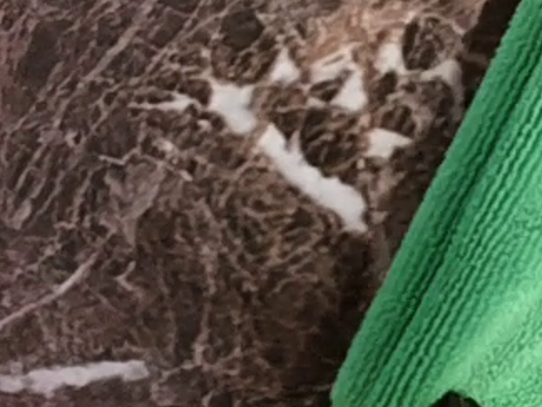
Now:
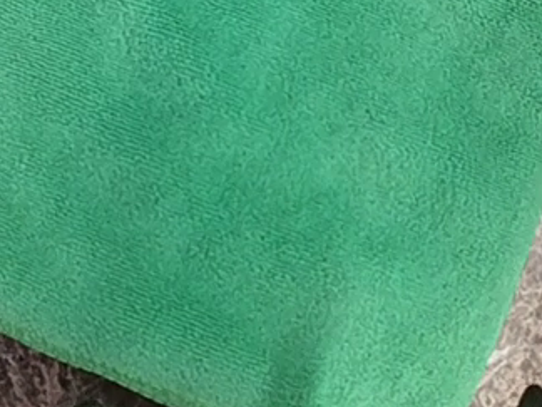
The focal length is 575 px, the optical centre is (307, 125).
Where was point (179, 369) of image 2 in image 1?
out of view
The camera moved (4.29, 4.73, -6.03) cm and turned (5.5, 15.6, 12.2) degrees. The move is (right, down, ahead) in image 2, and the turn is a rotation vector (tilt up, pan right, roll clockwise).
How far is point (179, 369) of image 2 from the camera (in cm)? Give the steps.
Same point in image 1: out of view, so can't triangulate
Depth ≈ 13.4 cm
